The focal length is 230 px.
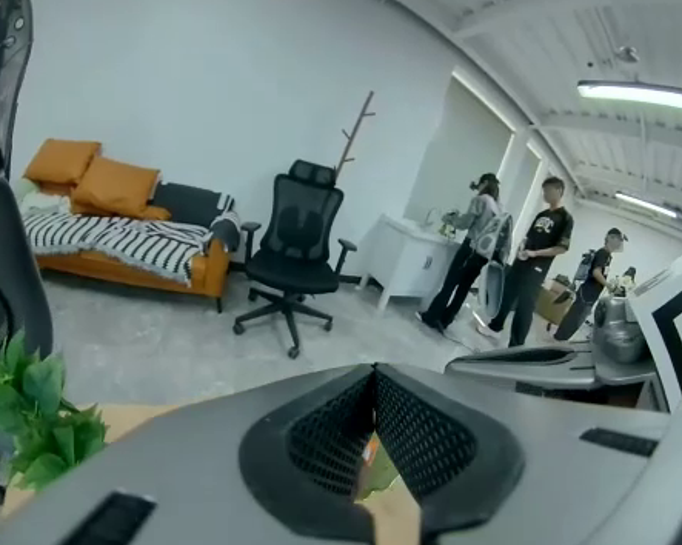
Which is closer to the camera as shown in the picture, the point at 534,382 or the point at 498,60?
the point at 534,382

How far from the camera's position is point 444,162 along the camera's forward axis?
2221 millimetres

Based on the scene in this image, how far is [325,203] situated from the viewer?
1.71 metres

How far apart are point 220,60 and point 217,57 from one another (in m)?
0.03

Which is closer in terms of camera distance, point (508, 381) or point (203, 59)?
point (508, 381)

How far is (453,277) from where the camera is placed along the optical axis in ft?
6.32

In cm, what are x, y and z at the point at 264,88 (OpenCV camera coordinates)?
(-62.2, -135.1, 143.3)

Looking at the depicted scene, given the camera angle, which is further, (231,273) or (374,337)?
(231,273)

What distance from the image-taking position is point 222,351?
1231 millimetres

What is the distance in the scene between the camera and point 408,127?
190.1cm

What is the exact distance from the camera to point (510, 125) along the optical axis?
2334 millimetres

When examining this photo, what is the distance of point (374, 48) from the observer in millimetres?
1476

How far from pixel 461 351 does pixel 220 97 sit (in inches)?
109.28

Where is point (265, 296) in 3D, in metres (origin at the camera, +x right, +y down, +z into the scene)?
(-0.531, 0.171, 1.643)

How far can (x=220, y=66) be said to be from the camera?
1260mm

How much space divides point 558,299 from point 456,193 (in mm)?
2642

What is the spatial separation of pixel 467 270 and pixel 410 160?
1.19 meters
